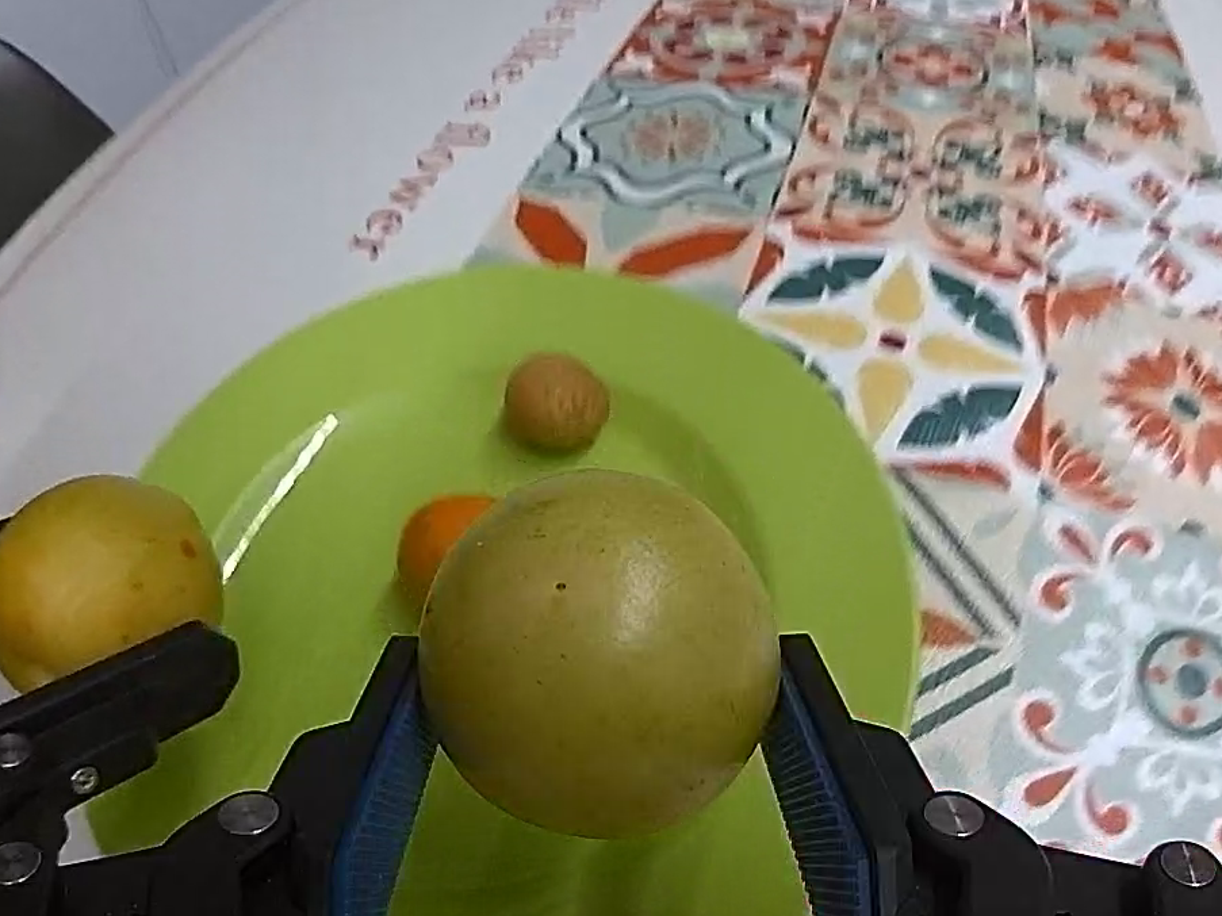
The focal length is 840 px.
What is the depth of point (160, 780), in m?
0.18
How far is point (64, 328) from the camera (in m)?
0.33
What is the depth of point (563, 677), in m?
0.09
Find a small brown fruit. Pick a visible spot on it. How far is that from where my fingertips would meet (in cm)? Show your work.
Where the fingertips would meet: at (605, 661), depth ~ 12.9 cm
Small brown fruit: at (552, 399), depth ~ 22.0 cm
Ahead = object depth - fingertip depth = 22.0 - 12.9 = 9.1 cm
Right of the fingertips ~ -1.3 cm
Down from the fingertips ~ -4.5 cm
Distance = sqrt(ahead**2 + right**2 + down**2) = sqrt(9.1**2 + (-1.3)**2 + (-4.5)**2) = 10.2 cm
